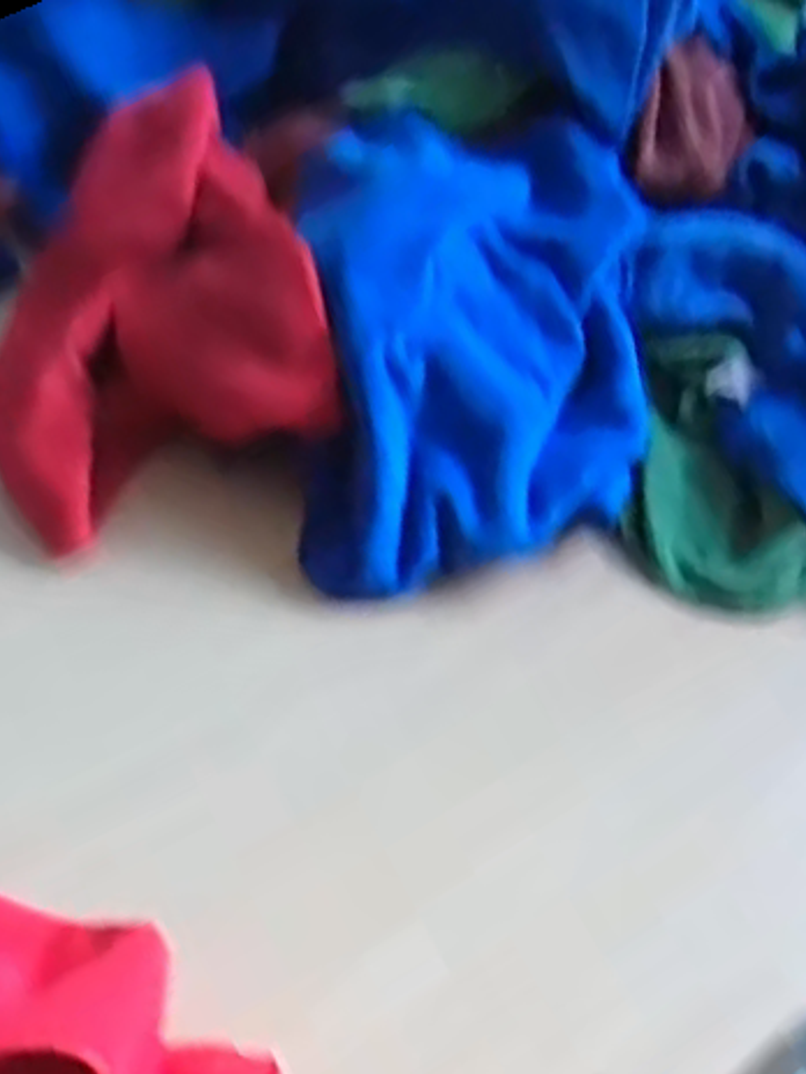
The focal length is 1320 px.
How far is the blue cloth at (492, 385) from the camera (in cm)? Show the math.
Endpoints: (408, 115), (408, 592)
Actual size ≈ 23.5 cm
Size in the image = 592 - 115 = 477 px
Distance = focal length × actual size / size in the image = 1320 × 23.5 / 477 = 65.0 cm
